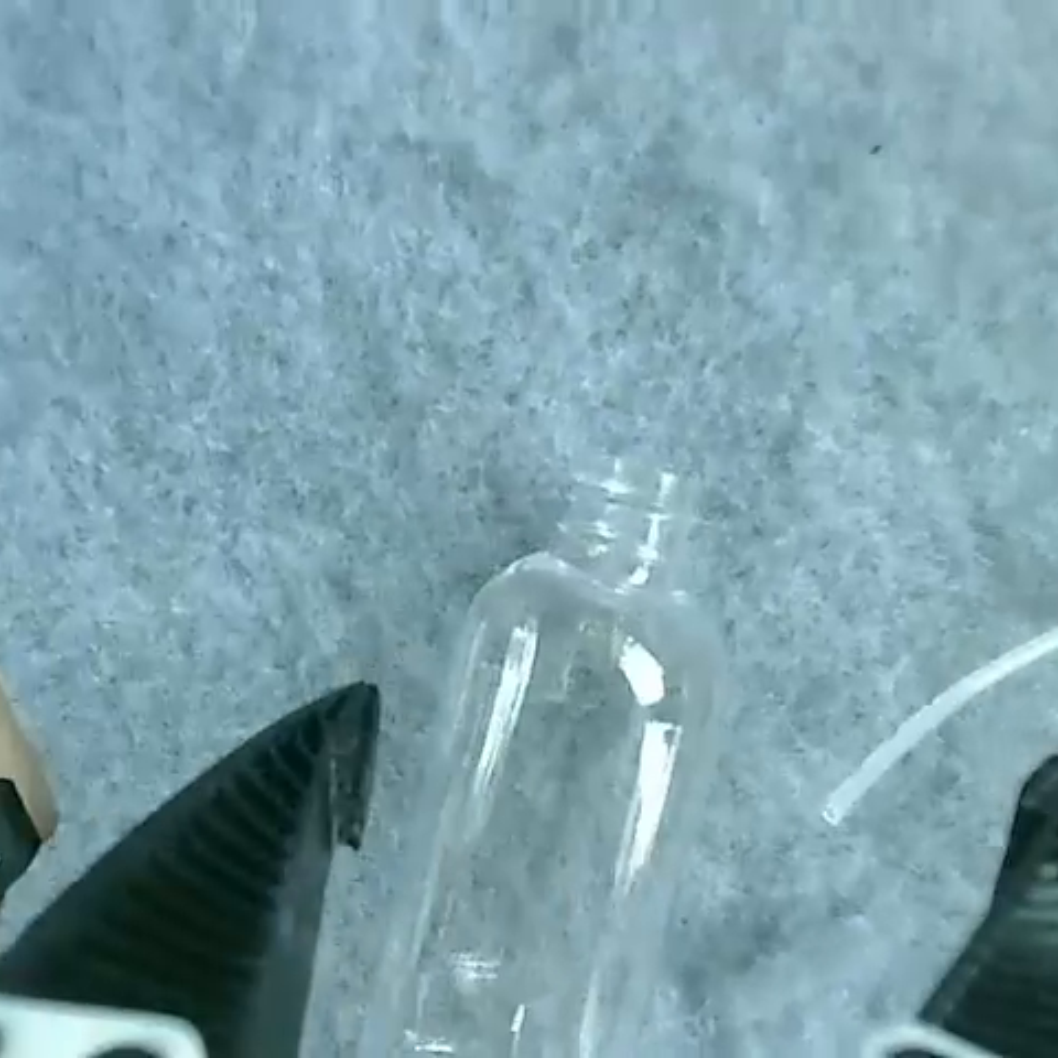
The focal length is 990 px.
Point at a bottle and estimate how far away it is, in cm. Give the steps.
Location: (578, 739)
Edge pixels: (438, 746), (698, 807)
Size in pixels = √((698 - 438)² + (807 - 746)²) = 267 px
Real size ≈ 4.6 cm
Depth = focal length · real size / size in pixels = 990 · 4.6 / 267 = 17.1 cm
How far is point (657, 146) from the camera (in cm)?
15.8
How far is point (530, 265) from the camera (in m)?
0.160
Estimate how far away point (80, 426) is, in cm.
16.2
